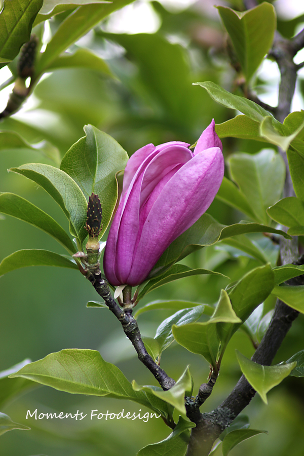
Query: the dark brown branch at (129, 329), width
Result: 0.007 meters.
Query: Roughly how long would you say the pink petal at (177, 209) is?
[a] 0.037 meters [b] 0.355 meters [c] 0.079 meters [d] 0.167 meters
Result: [c]
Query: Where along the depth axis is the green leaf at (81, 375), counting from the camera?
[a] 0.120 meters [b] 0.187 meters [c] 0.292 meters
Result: [c]
